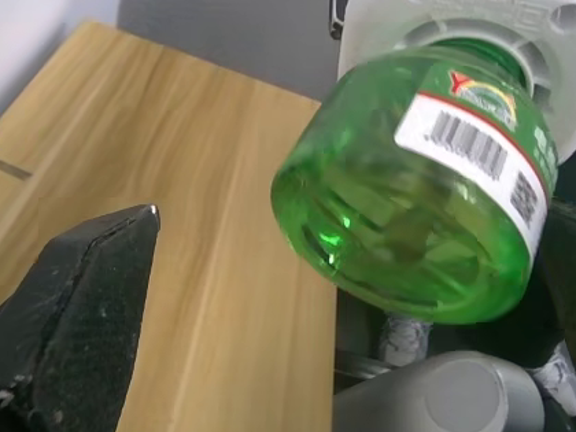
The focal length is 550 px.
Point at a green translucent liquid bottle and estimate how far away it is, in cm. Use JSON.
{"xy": [413, 189], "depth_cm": 8.1}
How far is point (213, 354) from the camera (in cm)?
37.0
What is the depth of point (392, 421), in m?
0.42
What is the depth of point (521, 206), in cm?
8.4
